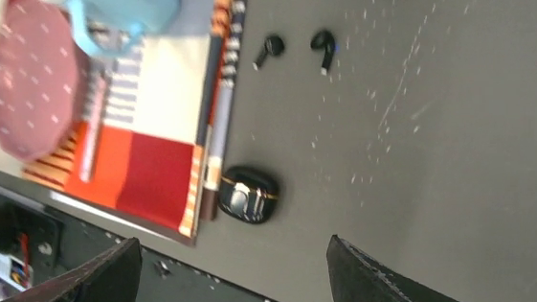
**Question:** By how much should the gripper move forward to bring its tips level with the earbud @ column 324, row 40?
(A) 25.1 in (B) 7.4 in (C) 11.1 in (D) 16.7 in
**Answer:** (B)

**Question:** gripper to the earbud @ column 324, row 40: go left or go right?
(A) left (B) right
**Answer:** (B)

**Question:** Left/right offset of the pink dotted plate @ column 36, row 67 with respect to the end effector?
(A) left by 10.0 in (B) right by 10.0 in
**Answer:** (A)

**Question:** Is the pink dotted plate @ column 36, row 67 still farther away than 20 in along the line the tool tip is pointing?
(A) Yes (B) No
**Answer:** (B)

